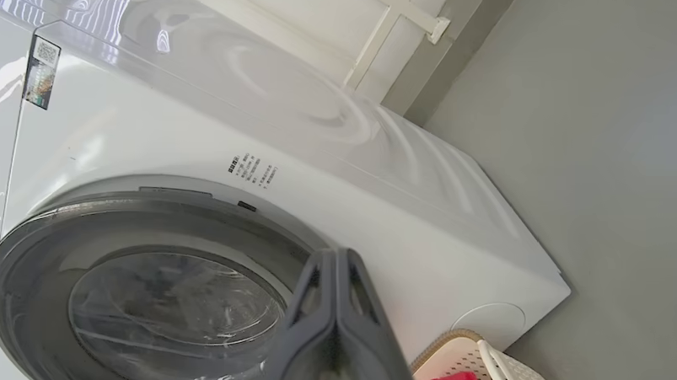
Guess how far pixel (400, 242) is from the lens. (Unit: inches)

19.9 in

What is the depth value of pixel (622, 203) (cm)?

60.7 cm

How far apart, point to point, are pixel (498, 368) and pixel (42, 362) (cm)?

59.0 cm

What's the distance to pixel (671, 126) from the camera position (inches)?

23.4 in

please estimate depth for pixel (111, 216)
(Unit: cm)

41.3 cm

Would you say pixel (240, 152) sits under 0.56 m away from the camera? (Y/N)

Y

